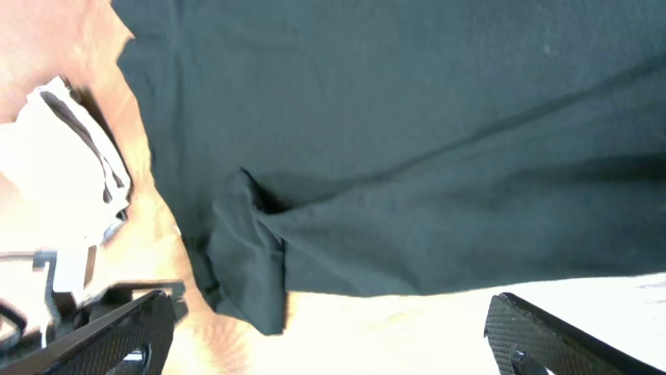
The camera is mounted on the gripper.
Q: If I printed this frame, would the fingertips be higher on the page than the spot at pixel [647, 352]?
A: Yes.
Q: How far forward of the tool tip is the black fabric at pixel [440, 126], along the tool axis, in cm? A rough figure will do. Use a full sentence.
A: The along-axis distance from the fingertips to the black fabric at pixel [440, 126] works out to 17 centimetres.
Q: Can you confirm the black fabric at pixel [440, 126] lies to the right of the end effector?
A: yes
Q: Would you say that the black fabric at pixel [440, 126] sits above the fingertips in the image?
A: Yes.
